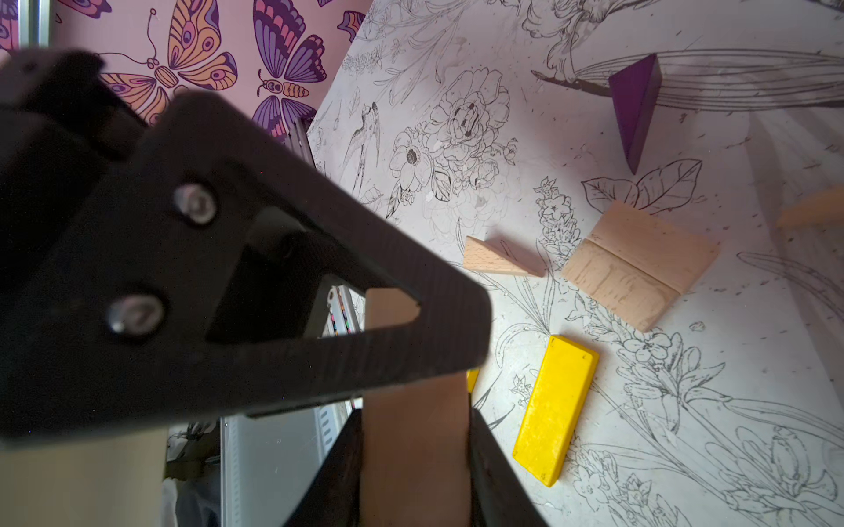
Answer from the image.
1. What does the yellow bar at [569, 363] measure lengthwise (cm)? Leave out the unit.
9.2
